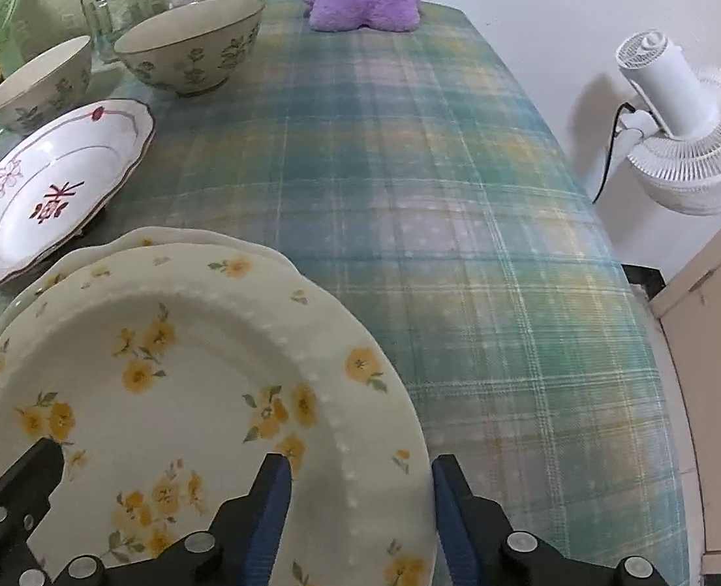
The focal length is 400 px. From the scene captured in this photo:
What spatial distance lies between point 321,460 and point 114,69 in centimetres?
48.8

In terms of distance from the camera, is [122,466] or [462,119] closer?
[122,466]

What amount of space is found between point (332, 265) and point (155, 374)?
0.10 m

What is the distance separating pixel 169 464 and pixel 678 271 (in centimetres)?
144.3

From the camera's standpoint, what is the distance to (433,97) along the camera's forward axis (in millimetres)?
295

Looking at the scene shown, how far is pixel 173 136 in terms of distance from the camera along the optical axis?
0.856ft

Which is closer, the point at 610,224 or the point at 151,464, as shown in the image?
the point at 151,464

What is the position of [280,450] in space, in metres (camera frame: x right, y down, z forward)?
(-0.025, 0.049, 0.118)

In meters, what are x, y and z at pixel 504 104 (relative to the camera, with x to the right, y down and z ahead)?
(0.119, -0.164, 0.300)

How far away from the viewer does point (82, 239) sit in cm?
20.8

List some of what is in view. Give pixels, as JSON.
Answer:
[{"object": "white fan", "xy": [693, 132]}]

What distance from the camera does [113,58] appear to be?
14.27 inches

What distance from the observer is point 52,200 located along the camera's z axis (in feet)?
0.73

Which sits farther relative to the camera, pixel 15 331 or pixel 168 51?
pixel 168 51

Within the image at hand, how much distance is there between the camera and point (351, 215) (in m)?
0.22

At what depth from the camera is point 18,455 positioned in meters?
0.11

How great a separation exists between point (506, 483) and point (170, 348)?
0.14m

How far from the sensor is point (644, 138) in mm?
461
